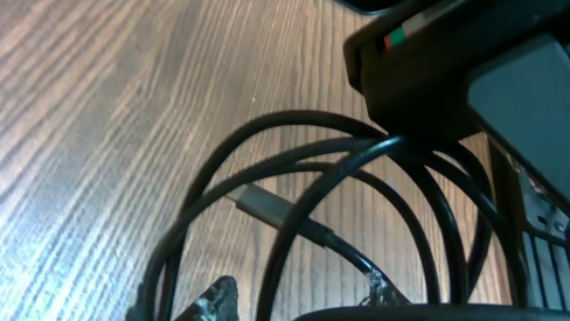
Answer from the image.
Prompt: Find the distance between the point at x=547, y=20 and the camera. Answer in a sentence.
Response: Along the camera's viewing axis, the point at x=547, y=20 is 66 mm out.

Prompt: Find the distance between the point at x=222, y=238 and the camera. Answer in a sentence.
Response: Along the camera's viewing axis, the point at x=222, y=238 is 213 mm out.

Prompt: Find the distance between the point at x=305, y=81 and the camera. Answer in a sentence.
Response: Along the camera's viewing axis, the point at x=305, y=81 is 296 mm out.

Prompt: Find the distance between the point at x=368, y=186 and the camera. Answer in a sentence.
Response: Along the camera's viewing axis, the point at x=368, y=186 is 269 mm out.

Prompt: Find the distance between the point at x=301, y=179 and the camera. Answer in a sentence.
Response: Along the camera's viewing axis, the point at x=301, y=179 is 251 mm out.

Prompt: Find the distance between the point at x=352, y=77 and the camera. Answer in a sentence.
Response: Along the camera's viewing axis, the point at x=352, y=77 is 101 mm out.

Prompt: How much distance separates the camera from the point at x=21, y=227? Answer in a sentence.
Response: The z-distance from the camera to the point at x=21, y=227 is 180 mm.

